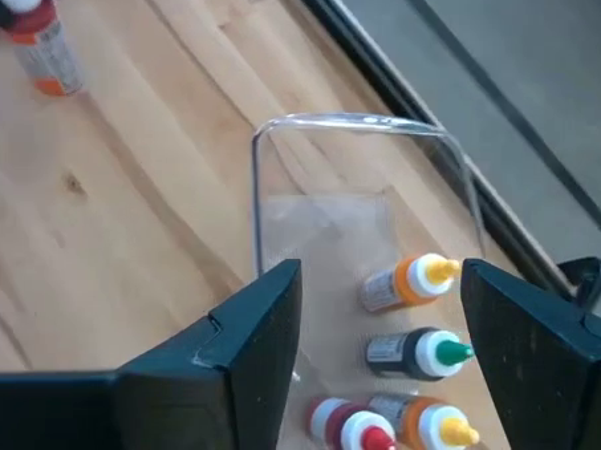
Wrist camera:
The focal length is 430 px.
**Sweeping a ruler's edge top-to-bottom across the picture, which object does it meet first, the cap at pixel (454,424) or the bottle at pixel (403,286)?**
the bottle

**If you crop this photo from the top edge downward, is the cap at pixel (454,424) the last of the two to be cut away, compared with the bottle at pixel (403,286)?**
yes

